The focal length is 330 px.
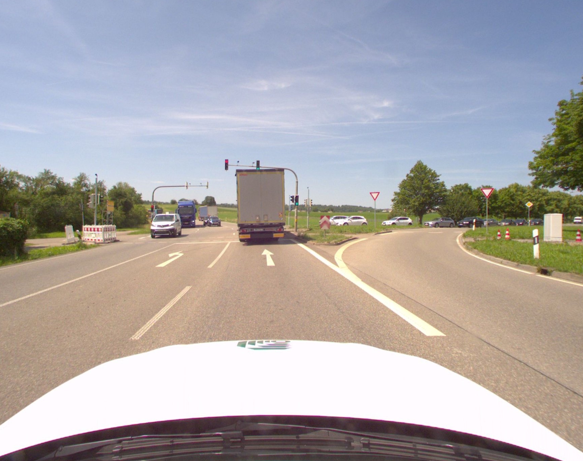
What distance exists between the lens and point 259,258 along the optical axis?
12.0 metres

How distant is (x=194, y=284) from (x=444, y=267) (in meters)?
7.41

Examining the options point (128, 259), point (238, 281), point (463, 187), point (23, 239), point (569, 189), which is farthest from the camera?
point (463, 187)

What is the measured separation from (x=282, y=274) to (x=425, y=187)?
5218 centimetres

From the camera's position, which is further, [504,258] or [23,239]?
[23,239]

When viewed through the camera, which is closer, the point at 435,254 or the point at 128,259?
the point at 128,259

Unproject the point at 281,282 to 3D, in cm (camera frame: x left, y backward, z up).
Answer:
(28, -770, -119)

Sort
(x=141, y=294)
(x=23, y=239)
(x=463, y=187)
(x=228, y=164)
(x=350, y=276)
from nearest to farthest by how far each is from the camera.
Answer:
1. (x=141, y=294)
2. (x=350, y=276)
3. (x=23, y=239)
4. (x=228, y=164)
5. (x=463, y=187)

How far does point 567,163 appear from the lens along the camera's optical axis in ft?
95.1

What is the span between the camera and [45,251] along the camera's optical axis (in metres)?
14.7

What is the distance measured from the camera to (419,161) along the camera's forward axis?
57537 millimetres

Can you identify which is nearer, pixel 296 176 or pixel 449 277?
pixel 449 277

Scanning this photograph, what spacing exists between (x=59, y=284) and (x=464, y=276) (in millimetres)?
9953

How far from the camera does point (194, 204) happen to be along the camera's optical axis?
159 feet

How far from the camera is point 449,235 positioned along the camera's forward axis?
26608 mm

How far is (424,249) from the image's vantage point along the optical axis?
1601 centimetres

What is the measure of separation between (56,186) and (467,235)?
3981 cm

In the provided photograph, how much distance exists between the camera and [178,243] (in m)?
19.3

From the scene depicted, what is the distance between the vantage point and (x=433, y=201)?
184 ft

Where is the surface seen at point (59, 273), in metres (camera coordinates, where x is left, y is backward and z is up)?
(6.67, -8.84, -1.21)

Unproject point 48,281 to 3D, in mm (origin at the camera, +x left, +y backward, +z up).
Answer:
(6045, -7601, -1259)

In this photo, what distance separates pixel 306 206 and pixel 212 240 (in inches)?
721

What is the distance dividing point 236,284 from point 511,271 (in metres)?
7.99
